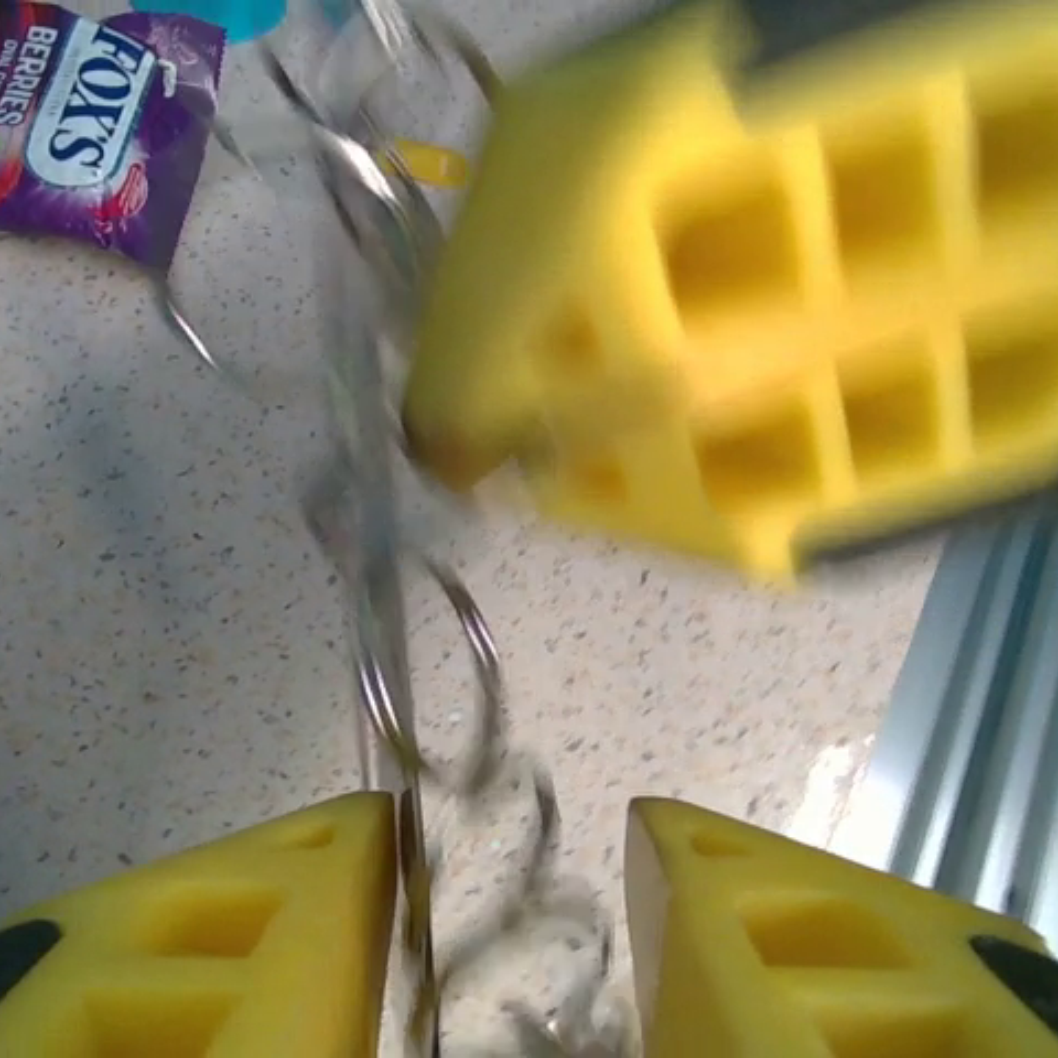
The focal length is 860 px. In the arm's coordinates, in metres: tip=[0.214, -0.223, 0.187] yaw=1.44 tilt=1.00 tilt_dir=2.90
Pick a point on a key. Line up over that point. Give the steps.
Key: pixel (430, 162)
Where the gripper would land: (413, 948)
Gap right in the picture ≈ -0.011 m
Gap up in the picture ≈ 0.323 m
Picture right, in the arm's axes = (cos(yaw), sin(yaw)) = (cos(1.44), sin(1.44)) = (0.130, 0.991)
Picture up, in the arm's axes = (-sin(yaw), cos(yaw)) = (-0.991, 0.130)
Move = gap right × picture right + gap up × picture up = -0.011 × (0.130, 0.991) + 0.323 × (-0.991, 0.130) = (-0.322, 0.031) m
New position = tip + move = (0.214, -0.223) + (-0.322, 0.031) = (-0.108, -0.192) m
Distance to move = √((-0.322)² + 0.031²) = 0.323 m
Lined up before the move (within 0.02 m)? 0.323 ≥ 0.02, so no
